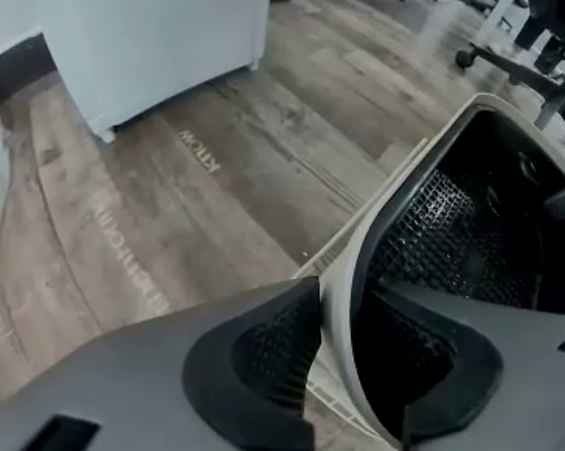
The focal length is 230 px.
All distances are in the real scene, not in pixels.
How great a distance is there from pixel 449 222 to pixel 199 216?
0.257 m

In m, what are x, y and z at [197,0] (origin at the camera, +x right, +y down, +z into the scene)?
(-0.118, -0.251, 0.196)

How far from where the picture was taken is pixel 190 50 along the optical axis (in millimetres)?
252

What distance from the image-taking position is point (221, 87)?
348 mm

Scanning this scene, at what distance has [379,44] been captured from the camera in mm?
483

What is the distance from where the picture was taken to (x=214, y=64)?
0.982ft

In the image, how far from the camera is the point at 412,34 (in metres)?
0.557

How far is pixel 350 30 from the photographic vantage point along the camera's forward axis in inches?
19.32

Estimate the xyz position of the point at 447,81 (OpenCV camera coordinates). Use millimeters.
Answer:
(464, -398, 468)

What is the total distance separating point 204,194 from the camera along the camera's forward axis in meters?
0.288

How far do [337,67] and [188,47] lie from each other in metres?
0.312

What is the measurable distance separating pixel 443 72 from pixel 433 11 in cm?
89.2

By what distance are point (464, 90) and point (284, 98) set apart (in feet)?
1.859

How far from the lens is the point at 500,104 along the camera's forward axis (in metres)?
0.114

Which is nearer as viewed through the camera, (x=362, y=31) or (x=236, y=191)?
(x=236, y=191)

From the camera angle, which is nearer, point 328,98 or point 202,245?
point 202,245

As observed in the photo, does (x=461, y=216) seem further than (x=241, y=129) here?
No

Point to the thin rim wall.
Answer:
(377, 230)
